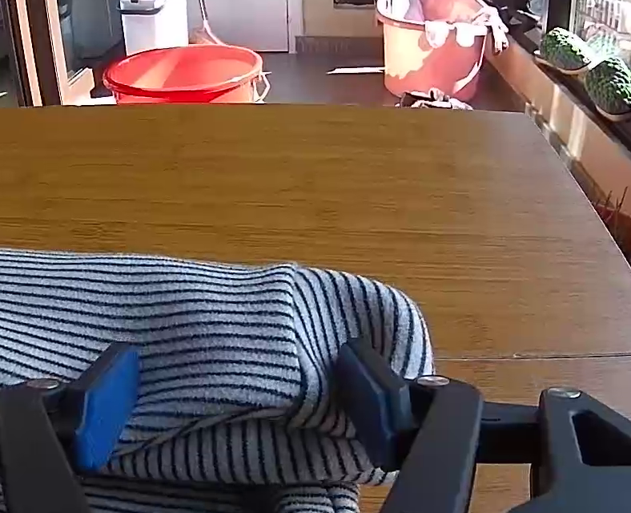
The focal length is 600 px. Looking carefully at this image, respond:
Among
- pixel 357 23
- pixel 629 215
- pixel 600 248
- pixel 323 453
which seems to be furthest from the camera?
pixel 357 23

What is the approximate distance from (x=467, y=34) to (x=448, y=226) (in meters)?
1.660

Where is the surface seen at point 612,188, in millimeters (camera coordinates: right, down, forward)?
(667, -138, 1211)

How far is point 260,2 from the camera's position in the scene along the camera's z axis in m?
2.298

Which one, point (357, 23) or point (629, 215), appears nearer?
point (629, 215)

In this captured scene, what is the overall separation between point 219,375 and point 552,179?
0.935 feet

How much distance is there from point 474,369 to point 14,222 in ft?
0.797

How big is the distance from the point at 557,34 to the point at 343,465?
1.713 m

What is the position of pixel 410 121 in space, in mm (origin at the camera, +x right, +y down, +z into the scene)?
(69, -95, 416)

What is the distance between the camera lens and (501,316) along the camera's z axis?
24.3cm

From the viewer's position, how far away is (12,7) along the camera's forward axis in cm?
142.5

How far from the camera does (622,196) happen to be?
1.163 m

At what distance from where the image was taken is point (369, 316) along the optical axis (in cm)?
14.5

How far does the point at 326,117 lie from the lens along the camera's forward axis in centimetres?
42.0

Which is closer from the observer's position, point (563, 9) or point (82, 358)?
point (82, 358)

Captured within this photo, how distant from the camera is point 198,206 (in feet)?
1.022

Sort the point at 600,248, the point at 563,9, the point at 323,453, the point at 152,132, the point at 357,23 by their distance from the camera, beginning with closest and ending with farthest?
the point at 323,453 < the point at 600,248 < the point at 152,132 < the point at 563,9 < the point at 357,23

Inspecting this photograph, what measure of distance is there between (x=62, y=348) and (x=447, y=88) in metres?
1.883

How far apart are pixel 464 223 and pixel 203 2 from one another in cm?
225.7

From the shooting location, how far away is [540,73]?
64.42 inches

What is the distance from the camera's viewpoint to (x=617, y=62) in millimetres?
1265

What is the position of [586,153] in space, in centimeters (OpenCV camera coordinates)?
(67.7, -24.1, 136.1)

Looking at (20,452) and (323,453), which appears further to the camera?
(323,453)
